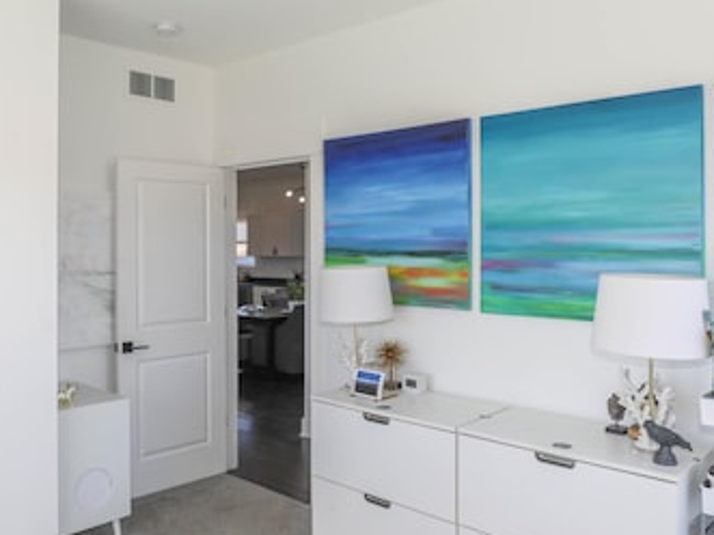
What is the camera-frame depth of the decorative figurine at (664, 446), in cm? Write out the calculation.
Opposite edges: (643, 422), (691, 450)
Real size across the line of sight: about 18.6 cm
Size in pixels = sqrt((691 - 643)^2 + (450 - 422)^2) = 56 px
Focal length: about 680 px
Distance from the camera = focal length * real size / size in pixels = 680 * 18.6 / 56 = 225.9 cm
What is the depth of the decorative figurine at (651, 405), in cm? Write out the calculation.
Opposite edges: (646, 370), (651, 451)
Real size across the line of sight: about 30.2 cm
Size in pixels = sqrt((651 - 646)^2 + (451 - 370)^2) = 81 px
Distance from the camera = focal length * real size / size in pixels = 680 * 30.2 / 81 = 253.5 cm
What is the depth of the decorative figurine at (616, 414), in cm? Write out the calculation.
Opposite edges: (617, 394), (615, 434)
Real size across the line of sight: about 16.1 cm
Size in pixels = sqrt((617 - 615)^2 + (434 - 394)^2) = 40 px
Distance from the camera = focal length * real size / size in pixels = 680 * 16.1 / 40 = 273.7 cm
